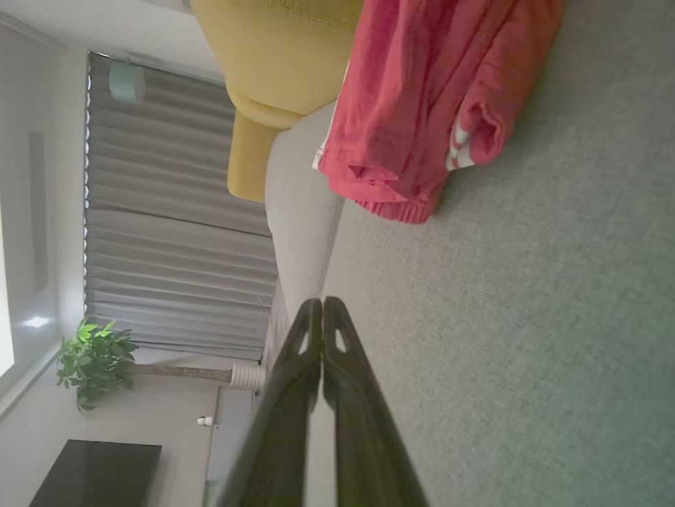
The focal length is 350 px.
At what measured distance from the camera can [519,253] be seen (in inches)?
6.13

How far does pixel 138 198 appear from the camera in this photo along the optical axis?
355.3 cm

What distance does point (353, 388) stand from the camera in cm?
6.9

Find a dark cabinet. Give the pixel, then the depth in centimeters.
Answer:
[93,471], 233.3 centimeters

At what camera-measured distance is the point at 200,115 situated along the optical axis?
138.52 inches

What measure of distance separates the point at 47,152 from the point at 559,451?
4193mm

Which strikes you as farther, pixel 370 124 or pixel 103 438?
pixel 103 438

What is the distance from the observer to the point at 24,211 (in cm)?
286.7

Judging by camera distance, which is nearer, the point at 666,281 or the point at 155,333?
the point at 666,281

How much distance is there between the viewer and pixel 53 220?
329.4 cm

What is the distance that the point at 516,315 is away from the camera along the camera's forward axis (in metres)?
0.152

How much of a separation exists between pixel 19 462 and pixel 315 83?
3.400 metres

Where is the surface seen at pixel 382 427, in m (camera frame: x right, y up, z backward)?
(0.008, -0.032, -0.061)

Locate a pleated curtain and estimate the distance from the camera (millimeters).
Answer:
[177,210], 3694 millimeters

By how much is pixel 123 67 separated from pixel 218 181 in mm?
1264

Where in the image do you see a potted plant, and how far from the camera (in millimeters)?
(93, 359), 3102 millimeters

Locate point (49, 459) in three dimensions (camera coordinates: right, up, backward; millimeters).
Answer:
(-2233, -1589, -2376)

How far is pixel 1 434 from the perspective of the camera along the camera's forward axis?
2.446 meters

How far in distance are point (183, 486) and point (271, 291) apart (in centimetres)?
224.0

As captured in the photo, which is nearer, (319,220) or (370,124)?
(370,124)
